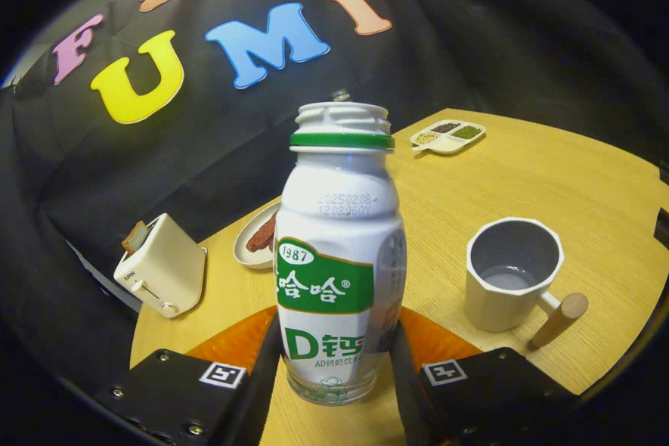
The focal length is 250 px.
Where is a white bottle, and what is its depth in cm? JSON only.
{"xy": [339, 233], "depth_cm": 7.8}
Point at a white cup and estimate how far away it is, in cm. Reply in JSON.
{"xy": [516, 256], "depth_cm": 18.6}
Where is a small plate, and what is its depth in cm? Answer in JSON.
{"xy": [264, 262], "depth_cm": 39.9}
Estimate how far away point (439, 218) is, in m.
0.361
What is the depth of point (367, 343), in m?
0.092
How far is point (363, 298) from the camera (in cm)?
8.3
